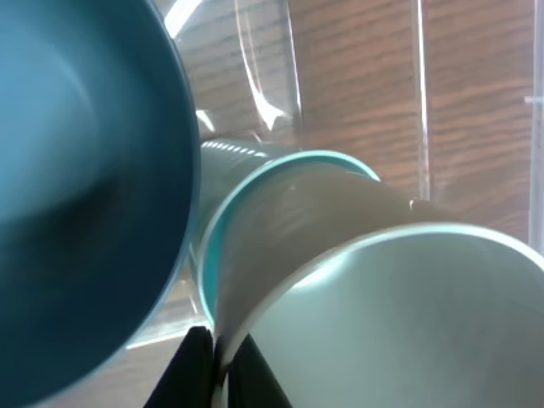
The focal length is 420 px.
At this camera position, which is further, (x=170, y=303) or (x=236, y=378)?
(x=170, y=303)

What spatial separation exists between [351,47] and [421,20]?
0.140ft

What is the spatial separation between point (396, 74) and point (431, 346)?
6.27 inches

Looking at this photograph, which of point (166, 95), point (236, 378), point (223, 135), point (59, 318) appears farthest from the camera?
point (223, 135)

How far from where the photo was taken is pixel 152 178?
16.5cm

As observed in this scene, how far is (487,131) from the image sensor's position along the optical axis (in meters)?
0.268

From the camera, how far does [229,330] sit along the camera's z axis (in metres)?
0.082

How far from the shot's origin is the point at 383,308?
14.6 centimetres

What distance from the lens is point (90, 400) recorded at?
0.240m

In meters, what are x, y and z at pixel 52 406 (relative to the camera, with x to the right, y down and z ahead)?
(-0.129, 0.119, 0.235)

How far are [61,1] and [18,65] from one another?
0.034 m

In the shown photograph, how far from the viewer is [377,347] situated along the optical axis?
5.58 inches

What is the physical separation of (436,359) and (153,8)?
0.127 metres

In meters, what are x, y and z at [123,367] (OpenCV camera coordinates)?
(-0.087, 0.096, 0.241)

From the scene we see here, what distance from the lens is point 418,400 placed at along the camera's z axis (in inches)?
4.98

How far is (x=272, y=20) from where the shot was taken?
21.3 centimetres

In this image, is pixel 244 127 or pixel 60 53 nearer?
pixel 60 53

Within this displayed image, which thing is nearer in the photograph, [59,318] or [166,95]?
[166,95]

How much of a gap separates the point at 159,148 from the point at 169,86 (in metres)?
0.035

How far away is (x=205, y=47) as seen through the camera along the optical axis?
20.7cm

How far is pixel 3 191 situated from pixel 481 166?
0.266 metres

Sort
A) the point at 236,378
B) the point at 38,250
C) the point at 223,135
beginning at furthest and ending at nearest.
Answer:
1. the point at 223,135
2. the point at 38,250
3. the point at 236,378

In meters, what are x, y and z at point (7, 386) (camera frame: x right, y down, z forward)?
(-0.090, 0.062, 0.134)
